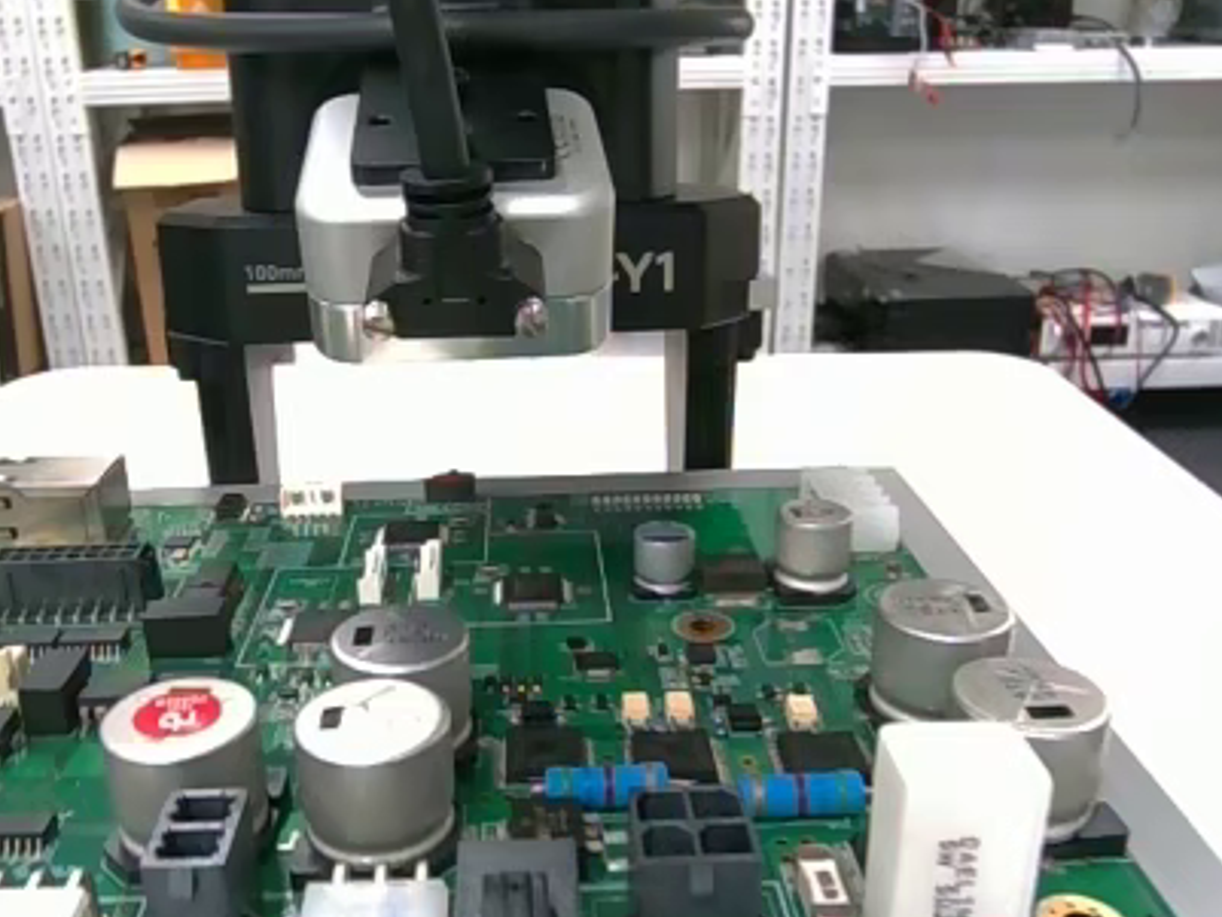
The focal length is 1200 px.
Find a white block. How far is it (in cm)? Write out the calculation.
Position in the image: (952, 845)
Opposite edges: (867, 850), (1040, 865)
Apparent size = sqrt((1040 - 867)^2 + (865 - 850)^2) = 174 px
Physical size ≈ 1.7 cm
Distance from the camera = focal length * physical size / apparent size = 1200 * 1.7 / 174 = 11.7 cm
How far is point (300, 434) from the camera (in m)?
0.685
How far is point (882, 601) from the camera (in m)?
0.166
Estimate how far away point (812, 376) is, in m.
0.798
